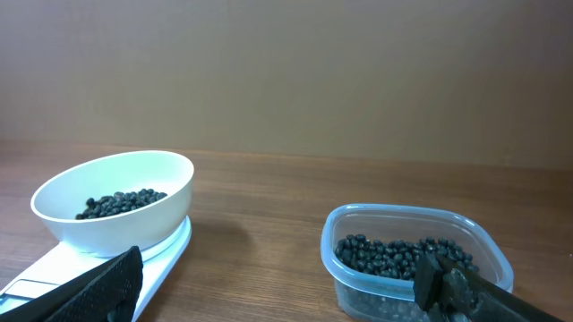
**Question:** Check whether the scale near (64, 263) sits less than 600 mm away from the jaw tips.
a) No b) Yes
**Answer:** b

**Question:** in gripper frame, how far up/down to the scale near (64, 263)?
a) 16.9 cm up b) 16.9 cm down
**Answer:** b

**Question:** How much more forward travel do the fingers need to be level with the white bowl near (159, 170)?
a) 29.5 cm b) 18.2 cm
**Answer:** a

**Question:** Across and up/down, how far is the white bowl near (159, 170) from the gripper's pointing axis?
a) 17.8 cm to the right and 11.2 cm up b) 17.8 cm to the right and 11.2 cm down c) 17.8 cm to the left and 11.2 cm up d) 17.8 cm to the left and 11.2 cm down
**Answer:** d

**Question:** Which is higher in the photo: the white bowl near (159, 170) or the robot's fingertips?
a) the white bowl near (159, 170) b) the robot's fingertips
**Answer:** a

